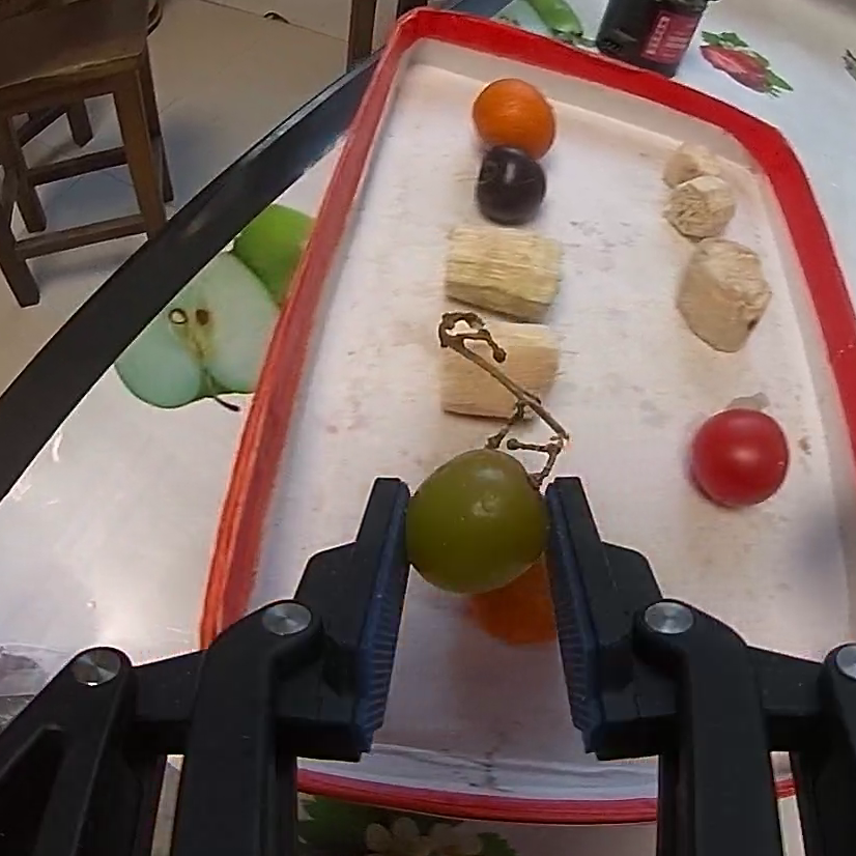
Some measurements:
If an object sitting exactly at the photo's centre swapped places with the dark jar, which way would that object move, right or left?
right
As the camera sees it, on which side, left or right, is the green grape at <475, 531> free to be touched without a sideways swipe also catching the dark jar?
left
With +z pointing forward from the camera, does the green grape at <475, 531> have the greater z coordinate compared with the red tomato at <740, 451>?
no
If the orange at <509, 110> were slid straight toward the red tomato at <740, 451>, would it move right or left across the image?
right
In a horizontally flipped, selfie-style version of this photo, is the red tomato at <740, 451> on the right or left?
left
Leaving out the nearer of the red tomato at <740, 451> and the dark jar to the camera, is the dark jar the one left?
yes
